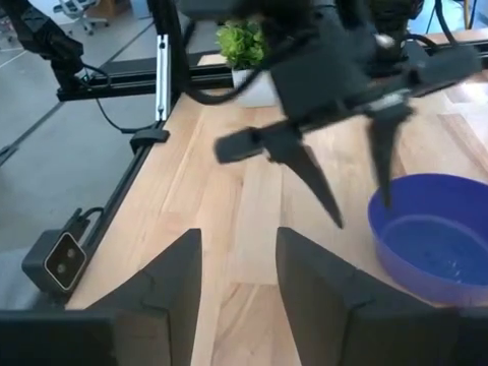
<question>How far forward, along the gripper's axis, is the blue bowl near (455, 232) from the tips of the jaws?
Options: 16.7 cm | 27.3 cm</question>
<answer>16.7 cm</answer>
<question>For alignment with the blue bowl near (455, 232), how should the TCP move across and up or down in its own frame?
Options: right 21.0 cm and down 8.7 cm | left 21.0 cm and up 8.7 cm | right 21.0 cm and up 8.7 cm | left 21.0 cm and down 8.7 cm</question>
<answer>right 21.0 cm and down 8.7 cm</answer>
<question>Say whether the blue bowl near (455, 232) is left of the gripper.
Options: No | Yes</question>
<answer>No</answer>
